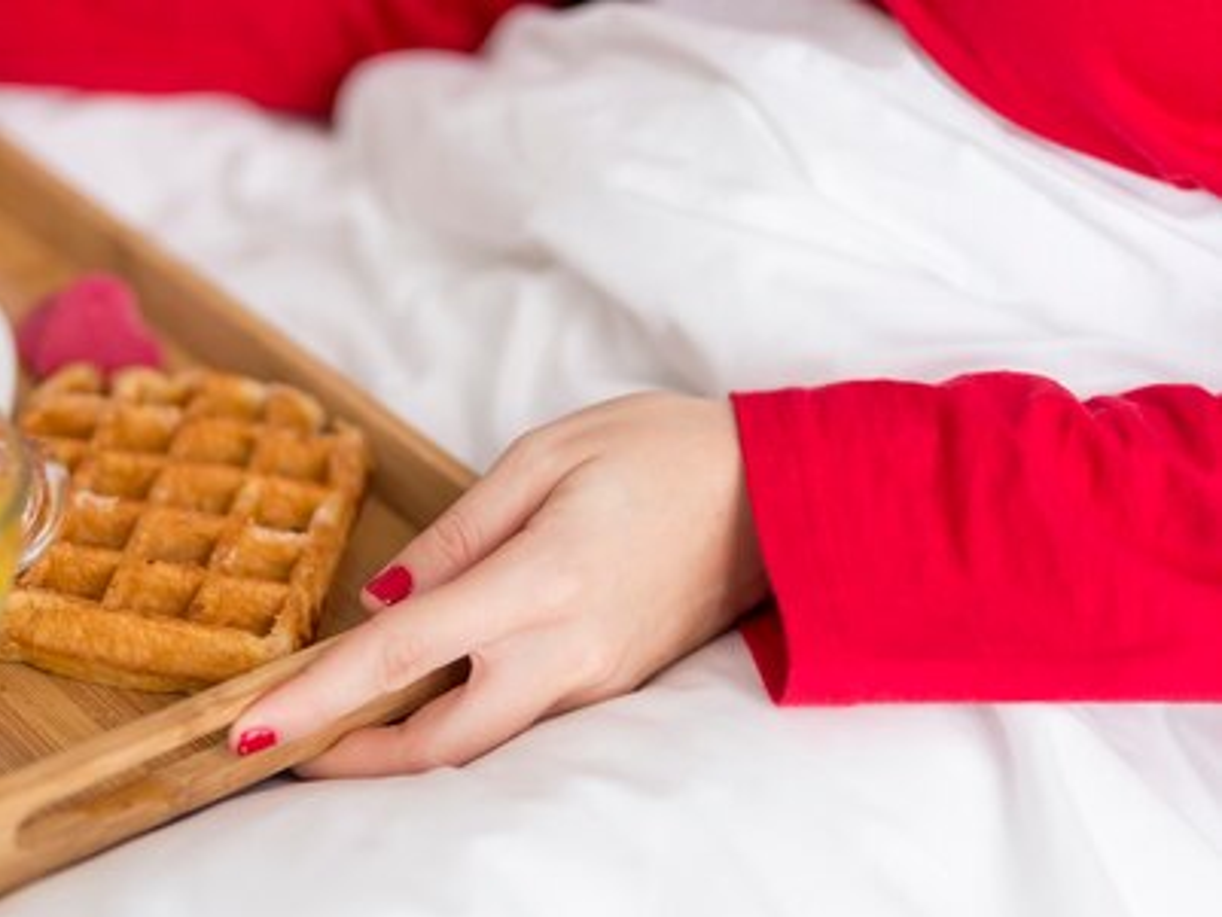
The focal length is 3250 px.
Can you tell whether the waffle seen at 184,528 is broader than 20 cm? No
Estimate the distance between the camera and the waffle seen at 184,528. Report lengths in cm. The camera is 74.0 cm from the waffle seen at 184,528.
